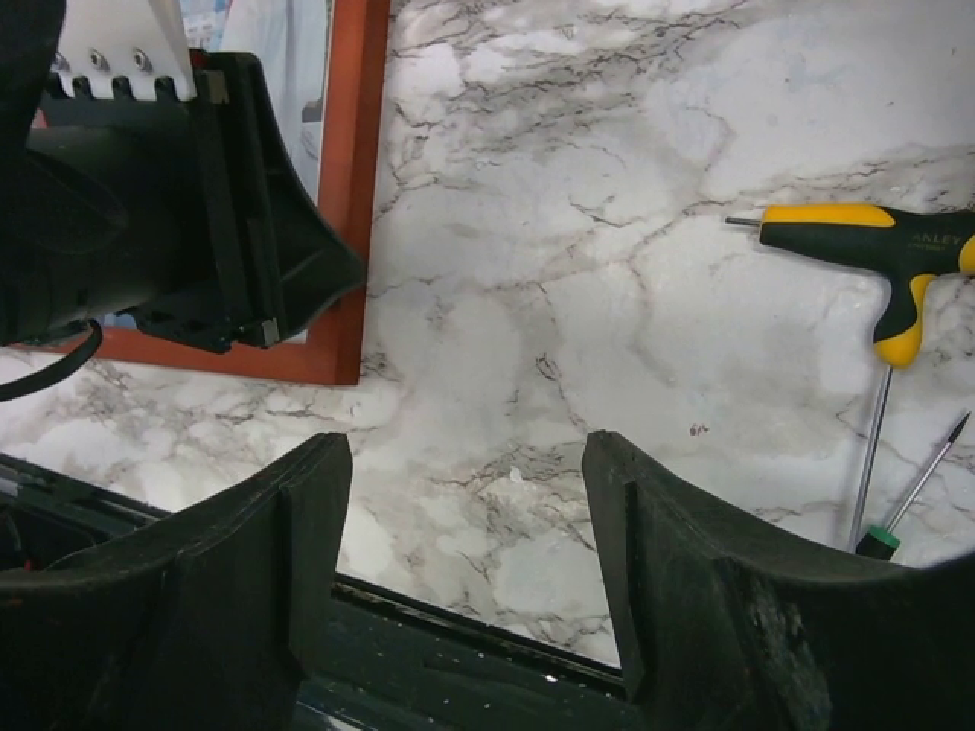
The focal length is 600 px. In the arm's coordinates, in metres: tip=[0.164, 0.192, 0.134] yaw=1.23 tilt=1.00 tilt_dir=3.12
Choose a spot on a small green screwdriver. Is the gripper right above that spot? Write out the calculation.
Small green screwdriver: at (914, 495)
Spot straight below the gripper: (601, 427)
Offset right in the picture ≈ 0.113 m
Offset up in the picture ≈ -0.023 m
Picture right, in the arm's axes = (cos(yaw), sin(yaw)) = (cos(1.23), sin(1.23)) = (0.334, 0.942)
Picture up, in the arm's axes = (-sin(yaw), cos(yaw)) = (-0.942, 0.334)
Move = offset right × picture right + offset up × picture up = 0.113 × (0.334, 0.942) + (-0.023) × (-0.942, 0.334) = (0.059, 0.099) m
Goal = tip + move = (0.164, 0.192) + (0.059, 0.099) = (0.223, 0.291) m
Distance to move = √(0.059² + 0.099²) = 0.115 m
Lined up (within 0.02 m)? 0.115 ≥ 0.02, so no
